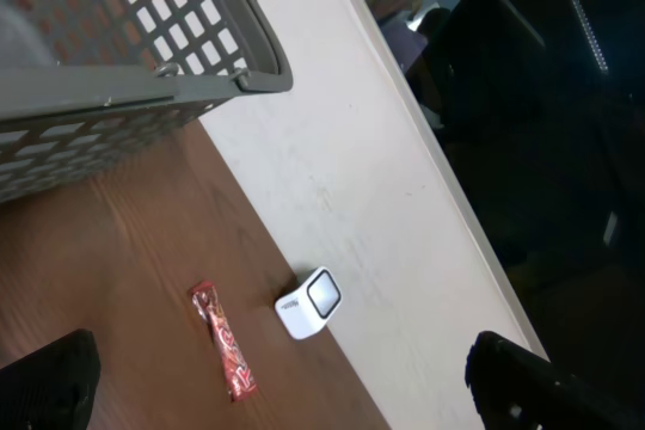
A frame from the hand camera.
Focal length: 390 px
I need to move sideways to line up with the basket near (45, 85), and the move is 7.4 cm to the left.
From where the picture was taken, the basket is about 12.2 cm away.
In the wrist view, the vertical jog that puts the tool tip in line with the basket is 5.6 cm up.
